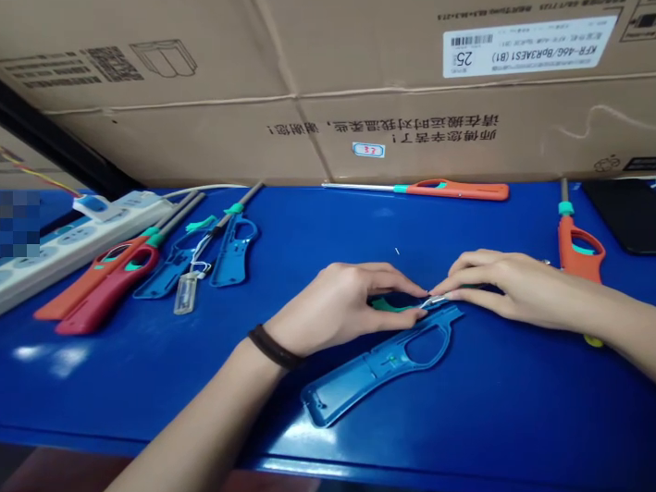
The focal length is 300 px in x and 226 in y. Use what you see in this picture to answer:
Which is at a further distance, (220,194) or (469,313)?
(220,194)

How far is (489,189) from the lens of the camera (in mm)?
350

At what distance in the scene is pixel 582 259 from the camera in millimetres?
246

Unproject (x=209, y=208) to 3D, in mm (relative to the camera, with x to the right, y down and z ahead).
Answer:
(-178, -80, 517)

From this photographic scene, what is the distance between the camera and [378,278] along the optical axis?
24.3 cm

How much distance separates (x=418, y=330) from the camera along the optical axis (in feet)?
0.85

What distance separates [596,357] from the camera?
0.20 meters

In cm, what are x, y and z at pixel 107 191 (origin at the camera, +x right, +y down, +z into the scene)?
(-36.6, -13.0, 60.9)

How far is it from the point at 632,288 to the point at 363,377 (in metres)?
0.26

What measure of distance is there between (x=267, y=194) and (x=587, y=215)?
0.46m

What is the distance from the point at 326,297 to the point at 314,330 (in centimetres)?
3.0

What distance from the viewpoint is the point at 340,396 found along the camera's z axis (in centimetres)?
24.4

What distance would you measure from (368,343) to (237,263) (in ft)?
0.66

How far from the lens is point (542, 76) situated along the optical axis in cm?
23.7

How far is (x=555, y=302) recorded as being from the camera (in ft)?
0.60

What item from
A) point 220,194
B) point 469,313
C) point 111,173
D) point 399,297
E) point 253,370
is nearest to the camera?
point 253,370

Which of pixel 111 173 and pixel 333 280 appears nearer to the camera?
pixel 333 280

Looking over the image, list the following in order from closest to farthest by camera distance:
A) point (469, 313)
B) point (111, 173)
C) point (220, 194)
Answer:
point (469, 313)
point (220, 194)
point (111, 173)

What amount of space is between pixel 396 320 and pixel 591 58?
366 millimetres

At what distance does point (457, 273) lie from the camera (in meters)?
0.25

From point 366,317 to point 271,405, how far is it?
10.2 centimetres

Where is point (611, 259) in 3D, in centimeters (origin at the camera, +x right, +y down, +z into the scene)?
(28.9, 2.2, 25.1)

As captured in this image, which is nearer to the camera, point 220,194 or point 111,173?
point 220,194
